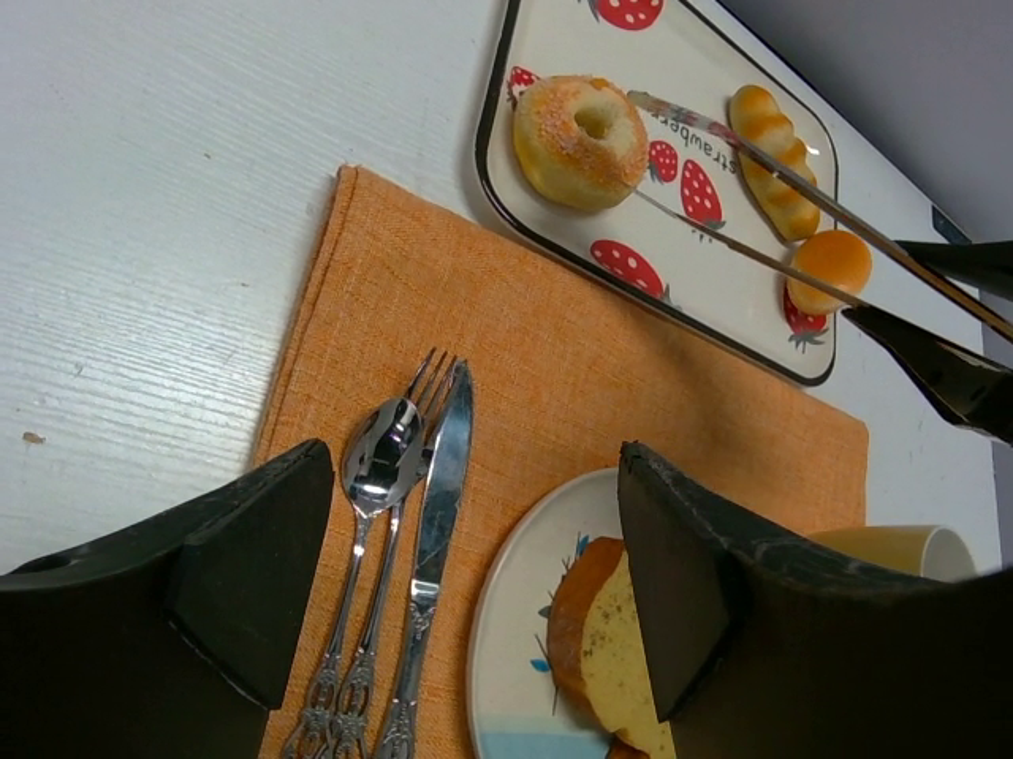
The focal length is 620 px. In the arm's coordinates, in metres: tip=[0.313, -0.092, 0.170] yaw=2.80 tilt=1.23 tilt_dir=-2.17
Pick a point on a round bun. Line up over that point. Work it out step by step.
Round bun: pixel (578, 130)
Going straight down, the gripper lands at: (287, 497)
Error right in the picture ~ 0.133 m
Error up in the picture ~ 0.212 m
Picture right, in the arm's axes = (cos(yaw), sin(yaw)) = (cos(2.80), sin(2.80)) = (-0.942, 0.335)
Picture up, in the arm's axes = (-sin(yaw), cos(yaw)) = (-0.335, -0.942)
Move = error right * picture right + error up * picture up = 0.133 * (-0.942, 0.335) + 0.212 * (-0.335, -0.942) = (-0.196, -0.155) m
Goal = tip + move = (0.313, -0.092) + (-0.196, -0.155) = (0.117, -0.247) m
Distance to move = sqrt((-0.196)**2 + (-0.155)**2) = 0.250 m
Lined up before the move (within 0.02 m)? 0.250 >= 0.02, so no
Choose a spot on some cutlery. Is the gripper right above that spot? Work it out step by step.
Cutlery: pixel (451, 441)
Going straight down, the gripper lands at: (287, 497)
Error right in the picture ~ 0.077 m
Error up in the picture ~ 0.031 m
Picture right, in the arm's axes = (cos(yaw), sin(yaw)) = (cos(2.80), sin(2.80)) = (-0.942, 0.335)
Picture up, in the arm's axes = (-sin(yaw), cos(yaw)) = (-0.335, -0.942)
Move = error right * picture right + error up * picture up = 0.077 * (-0.942, 0.335) + 0.031 * (-0.335, -0.942) = (-0.083, -0.003) m
Goal = tip + move = (0.313, -0.092) + (-0.083, -0.003) = (0.230, -0.095) m
Distance to move = sqrt((-0.083)**2 + (-0.003)**2) = 0.083 m
Lined up (within 0.02 m)? 0.083 >= 0.02, so no
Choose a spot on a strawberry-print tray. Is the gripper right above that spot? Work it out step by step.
Strawberry-print tray: pixel (656, 46)
Going straight down, the gripper lands at: (287, 497)
Error right in the picture ~ 0.241 m
Error up in the picture ~ 0.350 m
Picture right, in the arm's axes = (cos(yaw), sin(yaw)) = (cos(2.80), sin(2.80)) = (-0.942, 0.335)
Picture up, in the arm's axes = (-sin(yaw), cos(yaw)) = (-0.335, -0.942)
Move = error right * picture right + error up * picture up = 0.241 * (-0.942, 0.335) + 0.350 * (-0.335, -0.942) = (-0.344, -0.249) m
Goal = tip + move = (0.313, -0.092) + (-0.344, -0.249) = (-0.031, -0.341) m
Distance to move = sqrt((-0.344)**2 + (-0.249)**2) = 0.425 m
Lined up (within 0.02 m)? 0.425 >= 0.02, so no
